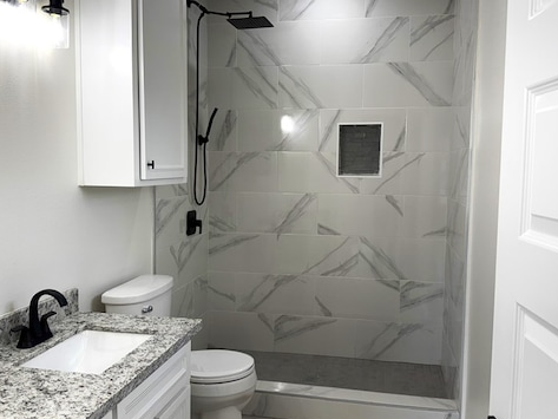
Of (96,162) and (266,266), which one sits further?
(266,266)

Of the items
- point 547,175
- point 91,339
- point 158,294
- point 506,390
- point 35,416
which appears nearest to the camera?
point 547,175

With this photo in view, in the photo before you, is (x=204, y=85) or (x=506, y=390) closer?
(x=506, y=390)

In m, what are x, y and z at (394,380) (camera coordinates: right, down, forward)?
(0.76, 1.13, 3.22)

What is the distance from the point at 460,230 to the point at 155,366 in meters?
1.87

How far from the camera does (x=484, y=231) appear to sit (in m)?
2.19

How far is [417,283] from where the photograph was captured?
346cm

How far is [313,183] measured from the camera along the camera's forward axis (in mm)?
3555

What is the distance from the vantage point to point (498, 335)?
3.11ft

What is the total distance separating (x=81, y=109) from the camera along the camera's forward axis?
2023mm

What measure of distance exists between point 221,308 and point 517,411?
307cm

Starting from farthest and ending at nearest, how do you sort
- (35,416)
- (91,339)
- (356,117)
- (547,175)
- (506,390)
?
(356,117) > (91,339) > (35,416) > (506,390) > (547,175)

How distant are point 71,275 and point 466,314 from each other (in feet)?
6.31

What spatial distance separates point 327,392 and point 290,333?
0.86m

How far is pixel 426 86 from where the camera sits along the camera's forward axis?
3335 mm

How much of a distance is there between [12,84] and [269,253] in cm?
230

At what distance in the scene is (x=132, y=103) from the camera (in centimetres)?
201

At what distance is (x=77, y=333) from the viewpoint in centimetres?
182

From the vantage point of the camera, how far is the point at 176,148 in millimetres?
2473

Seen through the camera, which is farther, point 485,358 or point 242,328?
point 242,328

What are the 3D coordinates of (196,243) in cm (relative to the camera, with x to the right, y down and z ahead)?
(-59, 24, 347)

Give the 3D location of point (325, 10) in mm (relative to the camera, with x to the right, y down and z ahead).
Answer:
(324, -1406, 3440)

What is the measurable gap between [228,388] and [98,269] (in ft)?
2.74
